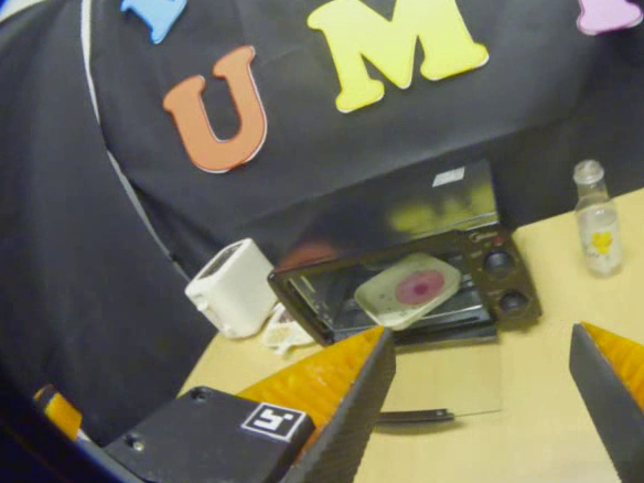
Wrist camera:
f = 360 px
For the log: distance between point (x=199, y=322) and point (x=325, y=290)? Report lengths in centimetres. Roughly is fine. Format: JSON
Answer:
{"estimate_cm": 55}
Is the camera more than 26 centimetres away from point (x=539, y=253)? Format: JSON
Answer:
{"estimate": true}
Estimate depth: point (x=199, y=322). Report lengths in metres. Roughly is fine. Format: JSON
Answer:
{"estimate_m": 0.94}
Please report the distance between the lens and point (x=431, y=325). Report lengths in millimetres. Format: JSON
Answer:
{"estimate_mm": 489}
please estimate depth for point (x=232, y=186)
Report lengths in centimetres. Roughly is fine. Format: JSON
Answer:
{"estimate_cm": 96}
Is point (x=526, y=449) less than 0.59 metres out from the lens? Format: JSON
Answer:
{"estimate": true}
